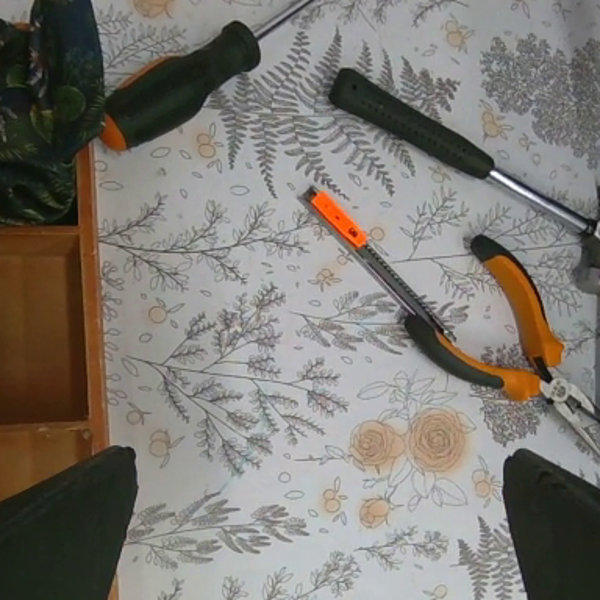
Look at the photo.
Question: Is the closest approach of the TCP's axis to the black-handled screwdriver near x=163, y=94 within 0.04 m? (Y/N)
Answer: N

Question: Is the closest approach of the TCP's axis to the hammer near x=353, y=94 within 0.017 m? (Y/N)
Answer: N

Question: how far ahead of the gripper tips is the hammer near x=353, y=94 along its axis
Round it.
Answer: Around 26 cm

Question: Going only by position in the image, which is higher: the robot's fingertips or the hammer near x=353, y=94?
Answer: The hammer near x=353, y=94

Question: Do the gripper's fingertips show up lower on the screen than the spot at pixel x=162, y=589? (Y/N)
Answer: N

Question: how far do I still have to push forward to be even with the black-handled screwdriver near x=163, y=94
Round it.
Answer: Around 21 cm

